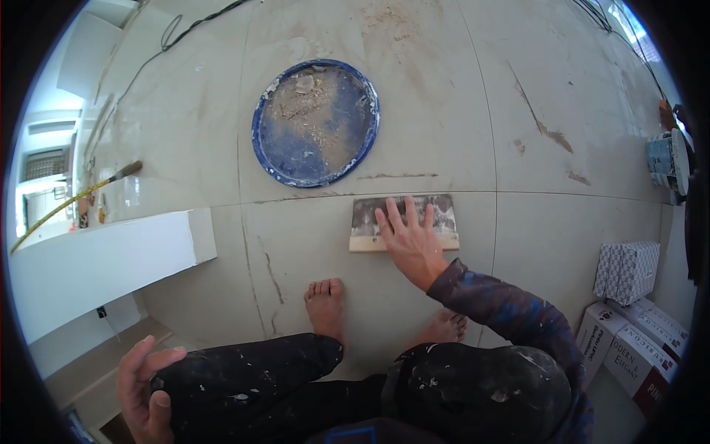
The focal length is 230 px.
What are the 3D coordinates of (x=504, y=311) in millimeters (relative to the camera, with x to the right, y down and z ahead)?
(220, 125, 269)

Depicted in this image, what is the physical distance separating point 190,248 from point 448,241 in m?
0.61

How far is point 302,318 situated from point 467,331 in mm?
416

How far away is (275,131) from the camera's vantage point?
18.80 inches

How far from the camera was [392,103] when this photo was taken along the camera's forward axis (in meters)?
0.41

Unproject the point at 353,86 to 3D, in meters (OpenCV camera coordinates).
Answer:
(-0.007, -0.301, 0.421)

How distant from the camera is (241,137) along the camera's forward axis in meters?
0.51

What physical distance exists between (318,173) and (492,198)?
36.5cm

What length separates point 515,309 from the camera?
260 millimetres

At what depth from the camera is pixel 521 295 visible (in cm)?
26.9

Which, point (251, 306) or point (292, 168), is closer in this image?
point (292, 168)

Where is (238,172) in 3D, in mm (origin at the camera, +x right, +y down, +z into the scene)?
(-309, -142, 526)

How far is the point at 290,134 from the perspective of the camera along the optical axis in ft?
1.54

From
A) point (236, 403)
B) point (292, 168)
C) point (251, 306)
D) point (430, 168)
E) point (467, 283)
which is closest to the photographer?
point (236, 403)

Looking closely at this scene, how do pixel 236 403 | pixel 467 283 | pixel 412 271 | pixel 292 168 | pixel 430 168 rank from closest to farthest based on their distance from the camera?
pixel 236 403 → pixel 467 283 → pixel 412 271 → pixel 430 168 → pixel 292 168

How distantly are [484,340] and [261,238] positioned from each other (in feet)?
2.05

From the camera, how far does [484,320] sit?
291 mm

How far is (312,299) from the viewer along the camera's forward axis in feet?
1.69

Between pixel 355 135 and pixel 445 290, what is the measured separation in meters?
0.34

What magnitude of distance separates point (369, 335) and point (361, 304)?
0.08 meters

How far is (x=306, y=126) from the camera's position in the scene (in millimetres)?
455

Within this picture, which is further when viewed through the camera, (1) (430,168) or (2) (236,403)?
(1) (430,168)

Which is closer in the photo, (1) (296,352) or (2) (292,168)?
(1) (296,352)
